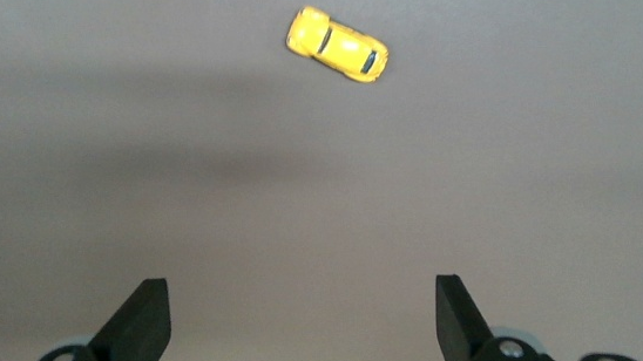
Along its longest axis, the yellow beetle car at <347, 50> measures 4.1 inches.
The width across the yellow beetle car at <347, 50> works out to 1.7 inches.
